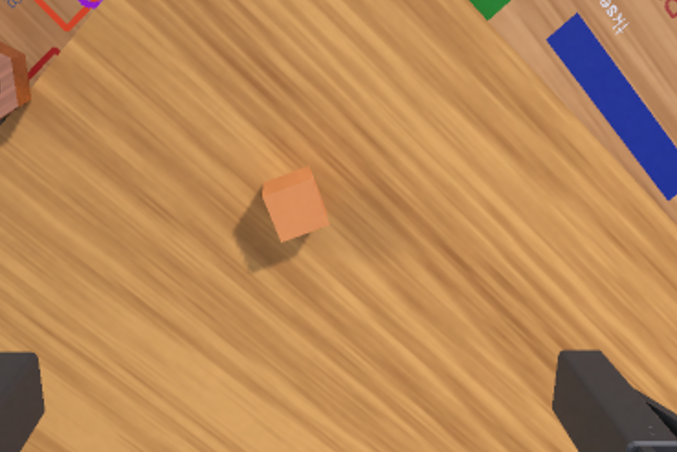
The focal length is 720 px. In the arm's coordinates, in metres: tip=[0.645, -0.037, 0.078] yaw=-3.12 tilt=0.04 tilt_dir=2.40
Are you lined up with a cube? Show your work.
Cube: at (294, 204)
Spot straight below the gripper: (288, 215)
Error right in the picture: about 0.002 m
Error up in the picture: about 0.004 m
Picture right, in the arm's axes = (cos(yaw), sin(yaw)) = (cos(-3.12), sin(-3.12)) = (-1.000, -0.022)
Picture up, in the arm's axes = (-sin(yaw), cos(yaw)) = (0.022, -1.000)
Move = error right * picture right + error up * picture up = 0.002 * (-1.000, -0.022) + 0.004 * (0.022, -1.000) = (-0.002, -0.004) m
Goal = tip + move = (0.645, -0.037) + (-0.002, -0.004) = (0.643, -0.041) m
Distance to move = sqrt((-0.002)^2 + (-0.004)^2) = 0.004 m
Lined up (within 0.02 m)? 0.004 < 0.02, so yes
